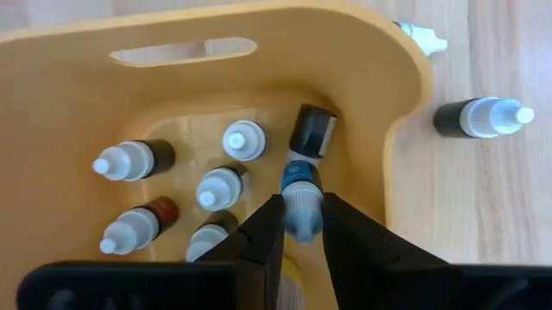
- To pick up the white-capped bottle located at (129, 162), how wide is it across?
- 17 millimetres
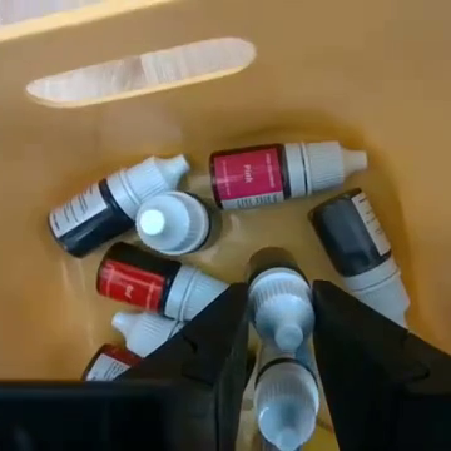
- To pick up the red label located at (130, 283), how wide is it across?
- 11 millimetres
